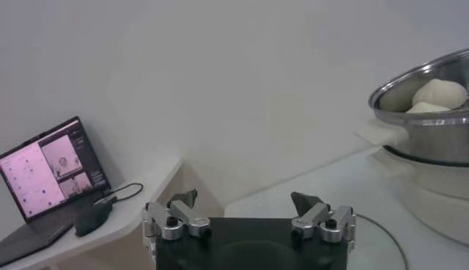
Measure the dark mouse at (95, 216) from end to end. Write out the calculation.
Physical span ≈ 9.1 cm
Endpoints: (76, 229), (112, 205)
Span in the image = sqrt((112 - 76)^2 + (229 - 205)^2) = 43 px
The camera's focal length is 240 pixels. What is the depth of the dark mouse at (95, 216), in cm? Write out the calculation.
Distance from the camera = focal length * physical span / span in the image = 240 * 9.1 / 43 = 50.8 cm
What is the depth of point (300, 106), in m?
0.685
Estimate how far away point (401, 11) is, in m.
0.594
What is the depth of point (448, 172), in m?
0.305
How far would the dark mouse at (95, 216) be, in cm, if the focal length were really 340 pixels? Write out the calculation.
Distance from the camera = focal length * physical span / span in the image = 340 * 9.1 / 43 = 72.0 cm
